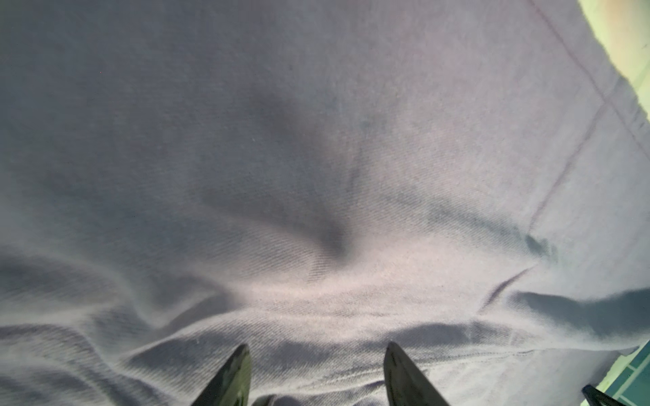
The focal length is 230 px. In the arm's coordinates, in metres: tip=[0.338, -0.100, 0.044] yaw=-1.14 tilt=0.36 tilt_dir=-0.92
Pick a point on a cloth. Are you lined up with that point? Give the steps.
Cloth: pixel (310, 179)
Going straight down, the gripper lands at: (294, 296)
Error right in the picture ≈ 0.009 m
Error up in the picture ≈ 0.058 m
Picture right, in the arm's axes = (cos(yaw), sin(yaw)) = (cos(-1.14), sin(-1.14)) = (0.418, -0.909)
Picture up, in the arm's axes = (-sin(yaw), cos(yaw)) = (0.909, 0.418)
Move = error right * picture right + error up * picture up = 0.009 * (0.418, -0.909) + 0.058 * (0.909, 0.418) = (0.056, 0.016) m
Goal = tip + move = (0.338, -0.100) + (0.056, 0.016) = (0.394, -0.084) m
Distance to move = sqrt(0.056^2 + 0.016^2) = 0.058 m
Lined up (within 0.02 m)? 0.058 >= 0.02, so no
